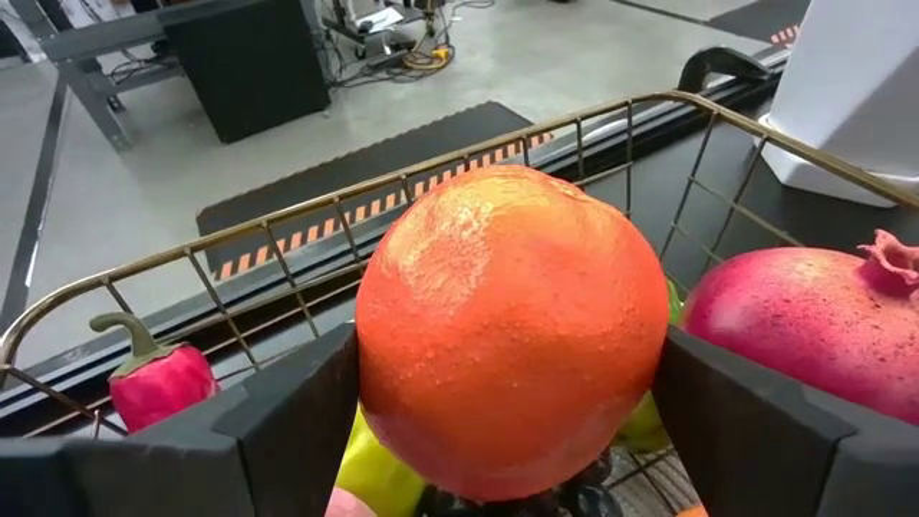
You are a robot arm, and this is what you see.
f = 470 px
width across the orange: 6.2 cm
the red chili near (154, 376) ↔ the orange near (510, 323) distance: 13.6 cm
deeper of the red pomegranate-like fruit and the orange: The red pomegranate-like fruit
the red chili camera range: 15.4 cm
